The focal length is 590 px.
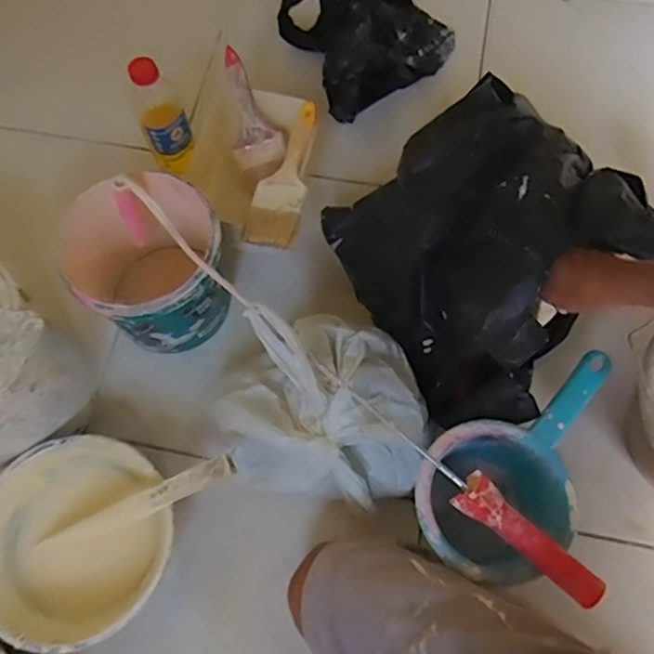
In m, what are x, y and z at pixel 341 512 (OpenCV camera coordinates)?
(0.016, 0.200, 0.636)

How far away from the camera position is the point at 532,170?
1.852 ft

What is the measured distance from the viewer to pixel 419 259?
0.62 metres

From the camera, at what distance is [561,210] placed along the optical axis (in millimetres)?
549

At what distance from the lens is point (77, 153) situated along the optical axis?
1.11m

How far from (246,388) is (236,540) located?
0.17 m

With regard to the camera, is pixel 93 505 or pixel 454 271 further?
pixel 93 505

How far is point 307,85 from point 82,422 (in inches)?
22.55

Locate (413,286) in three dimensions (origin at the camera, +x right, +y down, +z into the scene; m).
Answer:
(0.094, -0.044, 0.638)

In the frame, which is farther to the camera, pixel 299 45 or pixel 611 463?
pixel 299 45

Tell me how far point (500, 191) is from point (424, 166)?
8.3 cm

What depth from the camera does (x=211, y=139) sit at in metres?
0.78

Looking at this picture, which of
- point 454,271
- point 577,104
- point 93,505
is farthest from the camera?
point 577,104

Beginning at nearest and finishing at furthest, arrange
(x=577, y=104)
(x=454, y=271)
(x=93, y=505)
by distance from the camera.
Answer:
(x=454, y=271) → (x=93, y=505) → (x=577, y=104)

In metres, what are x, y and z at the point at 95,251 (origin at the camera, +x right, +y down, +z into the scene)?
(-0.262, -0.086, 0.666)

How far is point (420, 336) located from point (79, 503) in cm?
41.6

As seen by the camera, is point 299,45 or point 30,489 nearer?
point 30,489

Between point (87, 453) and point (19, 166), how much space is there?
0.67 metres

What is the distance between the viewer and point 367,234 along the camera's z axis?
0.67m

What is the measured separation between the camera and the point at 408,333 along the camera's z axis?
65.5cm

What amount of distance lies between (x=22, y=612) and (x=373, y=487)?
38.1 centimetres

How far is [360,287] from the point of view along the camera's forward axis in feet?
2.30

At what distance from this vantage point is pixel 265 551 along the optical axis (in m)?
0.64
